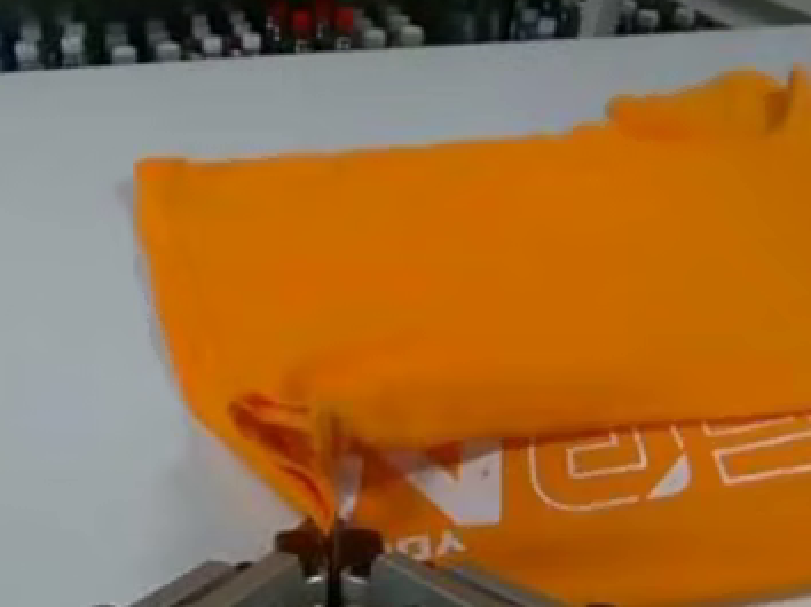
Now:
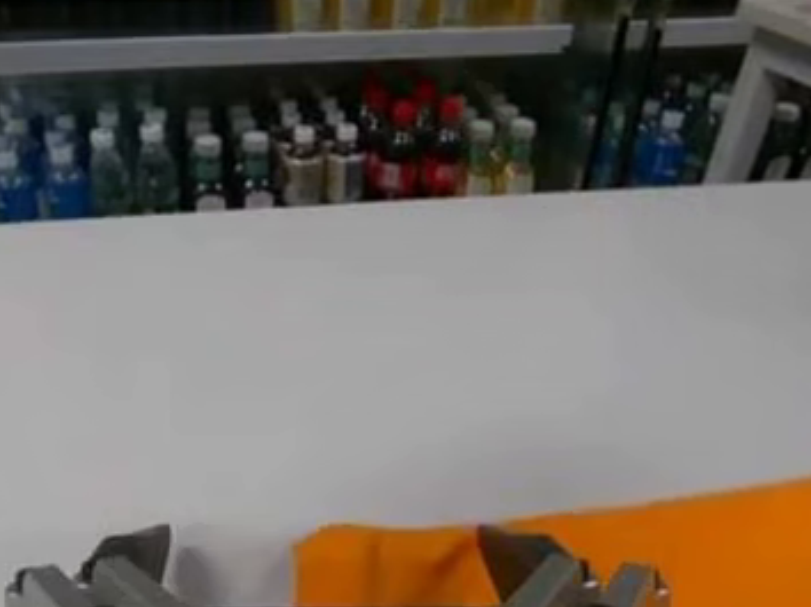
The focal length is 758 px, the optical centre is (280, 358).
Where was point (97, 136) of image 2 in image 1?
[21, 48]
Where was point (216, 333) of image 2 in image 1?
[96, 139]
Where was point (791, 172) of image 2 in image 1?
hidden
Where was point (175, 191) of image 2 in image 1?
hidden
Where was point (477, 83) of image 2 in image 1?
out of view
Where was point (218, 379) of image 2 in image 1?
[96, 163]
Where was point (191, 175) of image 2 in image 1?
hidden
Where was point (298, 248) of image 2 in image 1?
[163, 88]
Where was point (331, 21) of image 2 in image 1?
out of view
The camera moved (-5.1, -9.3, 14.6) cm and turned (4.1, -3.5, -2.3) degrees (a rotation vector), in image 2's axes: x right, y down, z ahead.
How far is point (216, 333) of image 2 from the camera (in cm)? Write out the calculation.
Match in image 1: (96, 139)
Lens distortion: small
With the camera's turn undone = (96, 139) rotated by (-4.1, 3.5, 2.3) degrees = (155, 193)
Parallax in y = 193 - 333 = -140 px
Pixels from centre = 193 - 358 = -165 px
Depth = (focal length × move down - pixels from centre × move ahead) / parallax = (758 × (-9.3) - (-165) × 14.6) / (-140) = (-7049.4 - (-2409)) / (-140) = -4640.4 / (-140) = 33.1 cm
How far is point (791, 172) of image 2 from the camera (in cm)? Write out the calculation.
Match in image 1: hidden, so can't triangulate
Depth ≈ 132.8 cm
